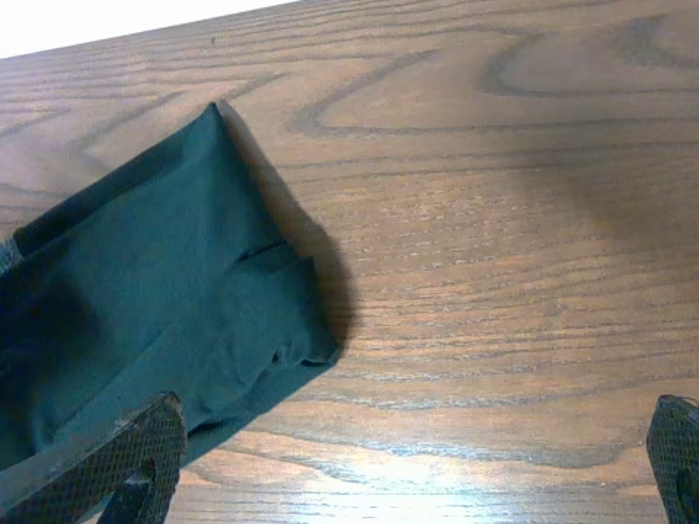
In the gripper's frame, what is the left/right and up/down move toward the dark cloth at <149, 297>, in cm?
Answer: left 18.4, down 8.6
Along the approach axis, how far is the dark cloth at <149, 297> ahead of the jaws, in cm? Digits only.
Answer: 21.0
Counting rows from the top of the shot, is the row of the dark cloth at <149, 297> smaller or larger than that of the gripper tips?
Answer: smaller
